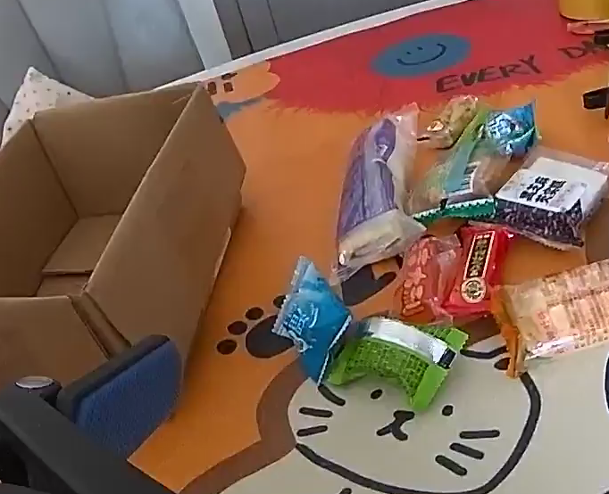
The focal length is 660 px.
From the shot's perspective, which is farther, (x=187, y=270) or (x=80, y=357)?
(x=187, y=270)

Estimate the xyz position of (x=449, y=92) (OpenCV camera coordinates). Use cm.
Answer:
(11.9, -12.8, 53.3)

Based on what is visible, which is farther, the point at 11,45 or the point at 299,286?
the point at 11,45

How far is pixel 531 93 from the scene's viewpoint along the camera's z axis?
497 mm

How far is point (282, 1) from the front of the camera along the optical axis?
2.045 metres

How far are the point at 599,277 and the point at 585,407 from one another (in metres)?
0.064

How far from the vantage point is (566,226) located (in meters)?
0.340

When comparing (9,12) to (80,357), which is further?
(9,12)

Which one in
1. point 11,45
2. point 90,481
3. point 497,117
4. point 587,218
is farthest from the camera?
point 11,45

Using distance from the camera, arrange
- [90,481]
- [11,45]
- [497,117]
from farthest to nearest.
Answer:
[11,45], [497,117], [90,481]

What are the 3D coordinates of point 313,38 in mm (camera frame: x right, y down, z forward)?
(8, -227, 707)

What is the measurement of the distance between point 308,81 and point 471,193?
292 millimetres

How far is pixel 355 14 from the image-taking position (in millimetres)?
2108

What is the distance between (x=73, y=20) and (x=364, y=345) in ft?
3.144

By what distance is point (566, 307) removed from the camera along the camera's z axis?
0.294 metres

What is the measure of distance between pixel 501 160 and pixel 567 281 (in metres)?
0.125

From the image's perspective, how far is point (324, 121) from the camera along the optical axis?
551 mm

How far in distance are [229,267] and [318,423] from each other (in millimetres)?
146

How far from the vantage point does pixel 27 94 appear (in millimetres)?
1004

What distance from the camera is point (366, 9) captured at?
2.101 m

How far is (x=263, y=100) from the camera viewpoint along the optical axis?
2.025 ft

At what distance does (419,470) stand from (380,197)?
0.165m

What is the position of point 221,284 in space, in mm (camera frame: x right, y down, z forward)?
(-53, 24, 426)
